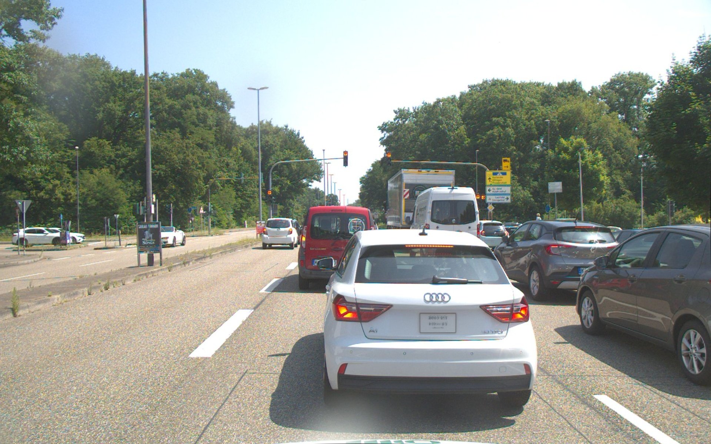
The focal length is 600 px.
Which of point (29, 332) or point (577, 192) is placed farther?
point (577, 192)

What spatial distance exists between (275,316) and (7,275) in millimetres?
15173

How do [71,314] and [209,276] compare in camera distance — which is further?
[209,276]

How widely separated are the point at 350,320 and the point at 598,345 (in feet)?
14.2

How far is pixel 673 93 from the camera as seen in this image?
2546 cm

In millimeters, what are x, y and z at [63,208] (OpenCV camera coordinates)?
(-36505, -1121, 73368)

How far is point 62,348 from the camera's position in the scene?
698 centimetres

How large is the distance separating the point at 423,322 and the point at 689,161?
77.6 feet

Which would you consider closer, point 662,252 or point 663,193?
point 662,252

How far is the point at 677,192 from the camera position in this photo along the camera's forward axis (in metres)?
25.8

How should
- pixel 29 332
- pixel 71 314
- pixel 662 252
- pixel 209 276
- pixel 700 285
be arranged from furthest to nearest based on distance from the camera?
pixel 209 276, pixel 71 314, pixel 29 332, pixel 662 252, pixel 700 285

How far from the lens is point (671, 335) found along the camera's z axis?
21.1 feet

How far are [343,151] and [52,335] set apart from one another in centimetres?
4020

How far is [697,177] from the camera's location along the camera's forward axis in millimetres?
25503

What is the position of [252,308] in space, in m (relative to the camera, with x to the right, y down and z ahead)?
(-1.84, 1.46, 10.12)

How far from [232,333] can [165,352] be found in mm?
1277

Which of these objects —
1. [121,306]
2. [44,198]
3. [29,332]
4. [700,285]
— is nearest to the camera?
[700,285]

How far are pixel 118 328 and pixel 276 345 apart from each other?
2.51 m

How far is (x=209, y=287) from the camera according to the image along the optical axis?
43.3 feet

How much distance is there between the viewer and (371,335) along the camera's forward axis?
4.47m

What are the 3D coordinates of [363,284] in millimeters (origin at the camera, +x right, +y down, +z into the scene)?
(15, 486, 4585)

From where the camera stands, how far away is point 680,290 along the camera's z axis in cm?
618

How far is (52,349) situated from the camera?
6.95 meters
